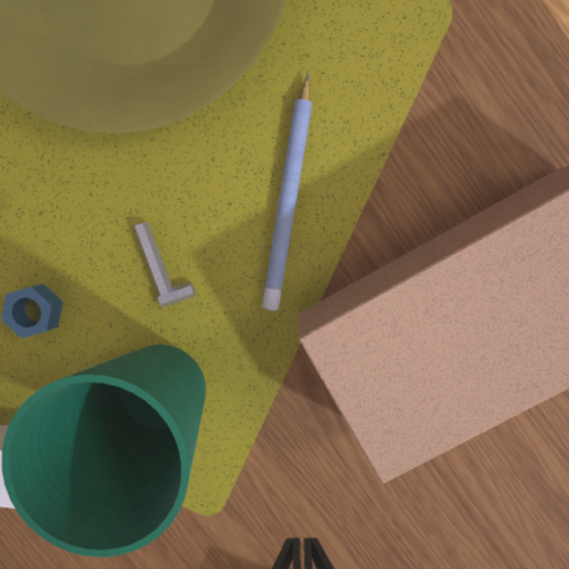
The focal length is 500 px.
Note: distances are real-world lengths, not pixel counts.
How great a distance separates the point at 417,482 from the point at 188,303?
0.17 meters

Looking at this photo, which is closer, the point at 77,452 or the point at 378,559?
the point at 77,452

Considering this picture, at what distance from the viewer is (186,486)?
0.628 feet

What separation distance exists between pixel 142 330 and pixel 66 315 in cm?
4.4

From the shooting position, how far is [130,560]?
299 millimetres

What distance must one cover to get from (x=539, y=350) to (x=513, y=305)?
0.89 inches

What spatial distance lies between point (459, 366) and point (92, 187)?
211 mm

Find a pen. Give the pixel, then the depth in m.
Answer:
[288, 198], 0.261 m

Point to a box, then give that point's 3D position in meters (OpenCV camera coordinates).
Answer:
[459,327], at (0.075, 0.018, 0.213)

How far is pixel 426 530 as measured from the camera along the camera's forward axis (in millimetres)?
291

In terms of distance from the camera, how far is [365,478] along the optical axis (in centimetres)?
28.8

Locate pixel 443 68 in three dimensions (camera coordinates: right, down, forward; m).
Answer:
(0.084, -0.114, 0.261)

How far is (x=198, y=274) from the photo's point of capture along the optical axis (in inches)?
10.90

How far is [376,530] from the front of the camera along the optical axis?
0.958 feet

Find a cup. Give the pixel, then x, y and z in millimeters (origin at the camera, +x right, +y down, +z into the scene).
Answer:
(107, 452), at (-89, 84, 250)

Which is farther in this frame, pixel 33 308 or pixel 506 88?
pixel 33 308

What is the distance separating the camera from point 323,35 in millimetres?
260

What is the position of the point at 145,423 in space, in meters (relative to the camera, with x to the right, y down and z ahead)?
(-0.079, 0.079, 0.284)

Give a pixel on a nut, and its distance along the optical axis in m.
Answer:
(20, 315), 0.276 m

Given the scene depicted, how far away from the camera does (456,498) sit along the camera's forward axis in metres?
0.29

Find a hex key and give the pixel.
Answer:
[159, 269]

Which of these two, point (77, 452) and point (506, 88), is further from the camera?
point (506, 88)
